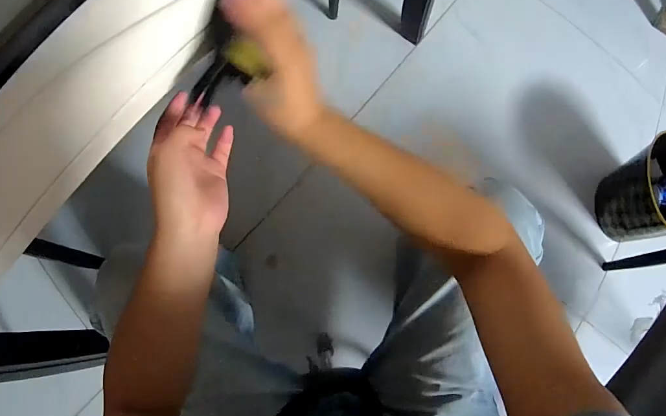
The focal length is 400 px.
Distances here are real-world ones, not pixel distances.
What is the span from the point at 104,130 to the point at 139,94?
0.138 ft

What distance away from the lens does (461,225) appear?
330 millimetres

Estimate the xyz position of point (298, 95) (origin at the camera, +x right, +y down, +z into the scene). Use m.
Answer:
(-0.030, -0.096, 0.331)

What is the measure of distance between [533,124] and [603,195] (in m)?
0.280

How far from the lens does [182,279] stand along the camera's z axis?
306mm

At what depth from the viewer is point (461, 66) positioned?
976mm

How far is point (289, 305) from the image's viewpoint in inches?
33.91

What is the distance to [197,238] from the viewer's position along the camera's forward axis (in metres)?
0.306

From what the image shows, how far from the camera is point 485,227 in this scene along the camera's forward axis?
32.8 centimetres

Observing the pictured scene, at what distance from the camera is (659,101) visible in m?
0.990

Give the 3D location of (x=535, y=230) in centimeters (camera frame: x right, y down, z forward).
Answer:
(23.2, 3.5, 41.8)

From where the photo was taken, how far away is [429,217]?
336 mm

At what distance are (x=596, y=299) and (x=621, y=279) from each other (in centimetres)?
9.1

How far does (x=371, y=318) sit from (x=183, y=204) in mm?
661

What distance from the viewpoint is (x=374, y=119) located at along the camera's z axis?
3.189 ft

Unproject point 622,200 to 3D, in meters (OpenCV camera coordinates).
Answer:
(0.724, 0.022, 0.808)
